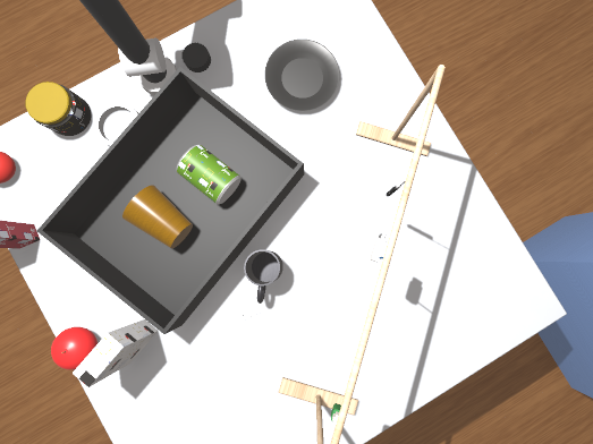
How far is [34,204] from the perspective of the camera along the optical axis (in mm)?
1038

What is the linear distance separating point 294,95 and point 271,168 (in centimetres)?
16.5

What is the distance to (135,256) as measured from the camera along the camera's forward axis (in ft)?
3.345

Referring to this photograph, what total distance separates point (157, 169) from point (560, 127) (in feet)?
5.425

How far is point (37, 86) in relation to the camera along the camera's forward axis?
0.958 m

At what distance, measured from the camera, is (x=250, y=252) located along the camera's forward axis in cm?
101.5

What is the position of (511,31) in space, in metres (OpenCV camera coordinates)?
(0.903, -0.802, 1.937)

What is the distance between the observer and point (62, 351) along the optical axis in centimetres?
93.9

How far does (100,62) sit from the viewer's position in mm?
1984

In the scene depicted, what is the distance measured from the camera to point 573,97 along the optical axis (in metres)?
1.908

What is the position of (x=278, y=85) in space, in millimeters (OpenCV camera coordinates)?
(-38, -294, 1030)

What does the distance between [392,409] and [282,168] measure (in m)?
0.547

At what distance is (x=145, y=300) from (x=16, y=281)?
48.84 inches

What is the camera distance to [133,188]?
1030 mm

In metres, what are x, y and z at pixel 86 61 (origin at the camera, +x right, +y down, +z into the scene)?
(-0.839, -0.648, 1.986)

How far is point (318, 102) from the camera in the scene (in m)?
1.017

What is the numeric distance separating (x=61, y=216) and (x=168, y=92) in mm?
308
